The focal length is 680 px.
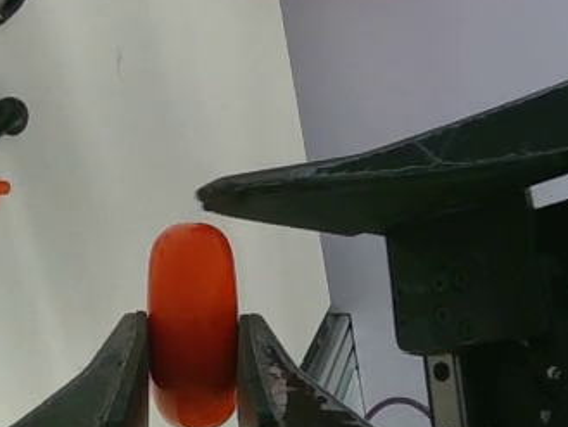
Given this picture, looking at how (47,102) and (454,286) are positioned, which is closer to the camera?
(454,286)

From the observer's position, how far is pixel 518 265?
0.194 metres

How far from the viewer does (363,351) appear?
2.909 feet

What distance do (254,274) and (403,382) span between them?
408 mm

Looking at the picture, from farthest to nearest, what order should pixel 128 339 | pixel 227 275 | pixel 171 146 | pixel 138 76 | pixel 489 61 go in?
pixel 489 61 → pixel 171 146 → pixel 138 76 → pixel 227 275 → pixel 128 339

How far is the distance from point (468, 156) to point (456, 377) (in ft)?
0.238

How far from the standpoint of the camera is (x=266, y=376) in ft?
0.340

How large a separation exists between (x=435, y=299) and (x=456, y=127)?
57mm

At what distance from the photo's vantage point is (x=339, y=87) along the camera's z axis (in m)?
0.782

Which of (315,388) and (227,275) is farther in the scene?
(227,275)

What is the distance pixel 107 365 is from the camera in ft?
0.345

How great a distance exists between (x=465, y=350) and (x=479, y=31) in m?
0.589

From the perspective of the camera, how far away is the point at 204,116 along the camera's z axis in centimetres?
48.9

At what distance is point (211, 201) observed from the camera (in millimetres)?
176

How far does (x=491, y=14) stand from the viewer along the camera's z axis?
2.369 ft

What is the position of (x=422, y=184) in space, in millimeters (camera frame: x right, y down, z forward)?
(34, -7, 177)

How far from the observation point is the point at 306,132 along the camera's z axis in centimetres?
80.6

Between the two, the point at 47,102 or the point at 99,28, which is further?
the point at 99,28

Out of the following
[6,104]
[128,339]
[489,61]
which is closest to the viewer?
[128,339]

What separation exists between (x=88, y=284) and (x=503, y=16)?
0.559m

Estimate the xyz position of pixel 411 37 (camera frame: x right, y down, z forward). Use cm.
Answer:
(13.4, -18.8, 74.7)

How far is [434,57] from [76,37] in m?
0.495

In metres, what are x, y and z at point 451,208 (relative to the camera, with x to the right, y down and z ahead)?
(0.048, -0.001, 0.202)
